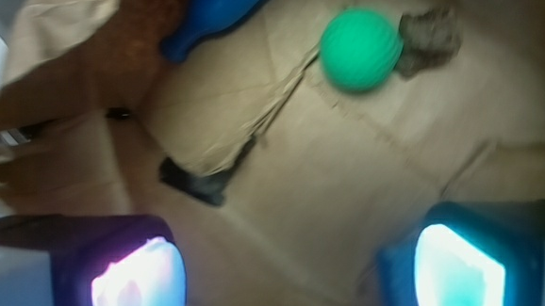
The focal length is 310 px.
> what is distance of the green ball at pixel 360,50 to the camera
about 5.6 in
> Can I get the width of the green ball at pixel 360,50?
about 1.5 in
